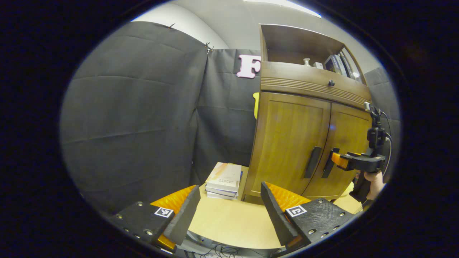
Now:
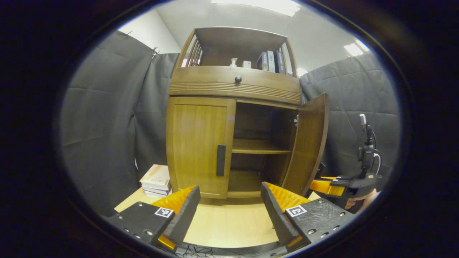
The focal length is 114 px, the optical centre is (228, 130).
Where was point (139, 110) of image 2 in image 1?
[201, 105]
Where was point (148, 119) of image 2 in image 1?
[212, 112]
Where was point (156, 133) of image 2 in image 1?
[220, 126]
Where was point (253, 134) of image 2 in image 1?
hidden
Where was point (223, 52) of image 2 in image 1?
[289, 51]
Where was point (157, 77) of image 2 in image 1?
[219, 72]
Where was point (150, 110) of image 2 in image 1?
[214, 103]
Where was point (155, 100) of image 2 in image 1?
[219, 94]
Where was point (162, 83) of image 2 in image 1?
[225, 78]
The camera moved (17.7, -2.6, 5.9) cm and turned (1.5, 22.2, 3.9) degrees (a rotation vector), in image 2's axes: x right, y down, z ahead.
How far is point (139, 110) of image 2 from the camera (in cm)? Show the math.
Match in image 1: (201, 105)
Lens distortion: too large to triangulate
Depth by eye ≈ 79.6 cm
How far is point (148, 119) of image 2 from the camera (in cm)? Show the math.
Match in image 1: (212, 112)
Lens distortion: too large to triangulate
Depth by eye ≈ 84.2 cm
